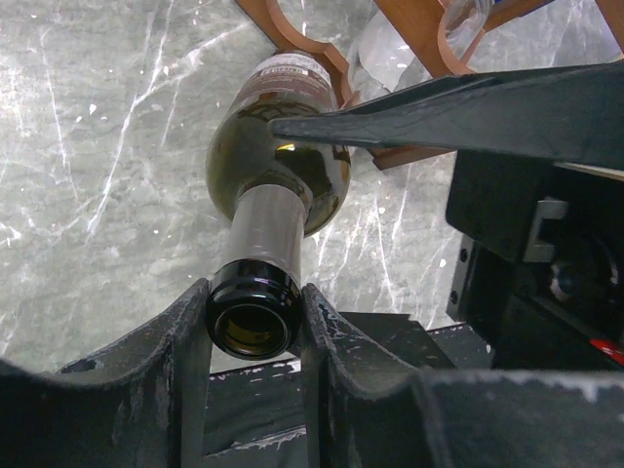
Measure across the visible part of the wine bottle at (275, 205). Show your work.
Real size ~ 6.0 cm
Edge pixels: (214, 205), (340, 205)
Size in the image = 340 - 214 = 126 px
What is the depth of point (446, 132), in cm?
11.8
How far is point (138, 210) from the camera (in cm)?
32.4
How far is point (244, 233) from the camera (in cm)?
14.4
